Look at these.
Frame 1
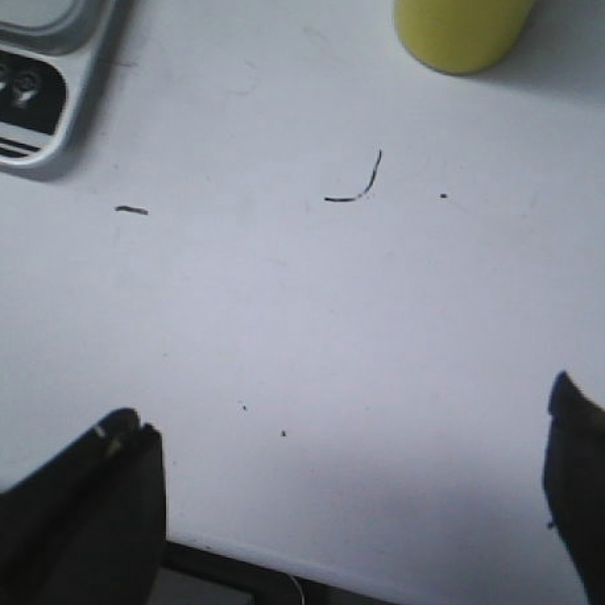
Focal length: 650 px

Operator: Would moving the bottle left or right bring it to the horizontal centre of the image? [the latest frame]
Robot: Left
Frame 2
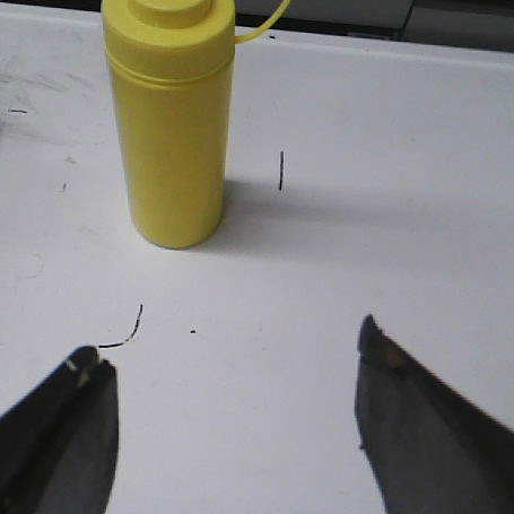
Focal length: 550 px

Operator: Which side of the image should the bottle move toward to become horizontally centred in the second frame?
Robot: Right
